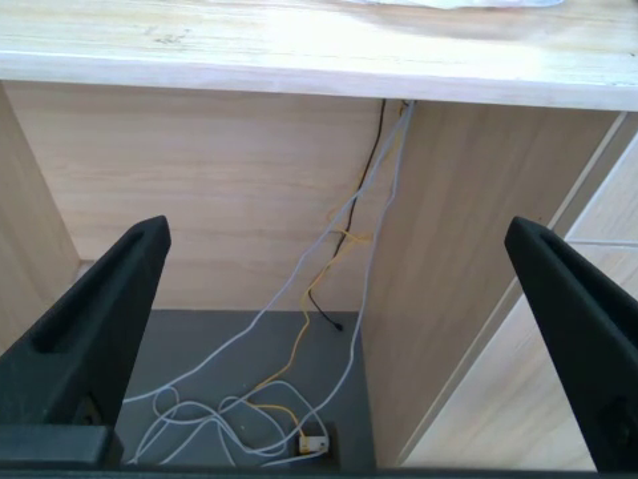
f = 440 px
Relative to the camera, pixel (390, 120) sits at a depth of 81 cm.
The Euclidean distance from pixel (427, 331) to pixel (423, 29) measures 53 cm.
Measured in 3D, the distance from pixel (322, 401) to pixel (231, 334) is 29 cm.
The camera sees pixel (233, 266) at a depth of 110 cm.
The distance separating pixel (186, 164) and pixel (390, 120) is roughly 40 cm.
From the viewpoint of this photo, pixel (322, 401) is 108 cm away.
